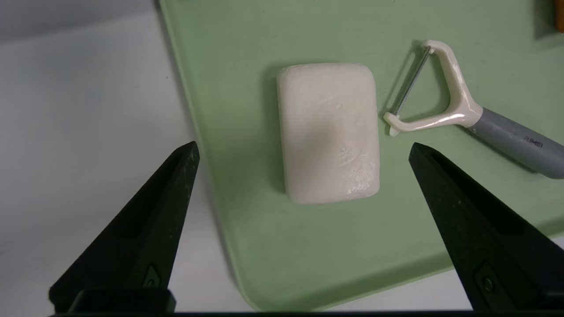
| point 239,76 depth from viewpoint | 19.4 cm |
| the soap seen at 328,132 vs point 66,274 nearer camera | Point 66,274 |
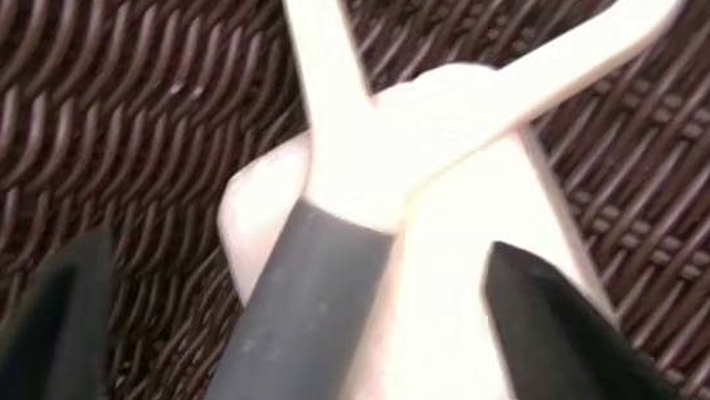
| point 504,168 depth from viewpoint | 13.7 cm |
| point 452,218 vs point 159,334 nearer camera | Point 452,218 |
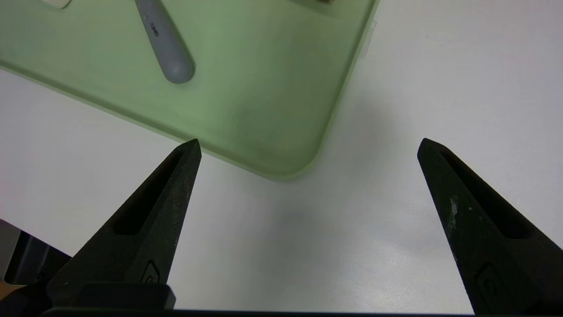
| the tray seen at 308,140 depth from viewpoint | 22.3 cm |
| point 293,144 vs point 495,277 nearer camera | Point 495,277 |
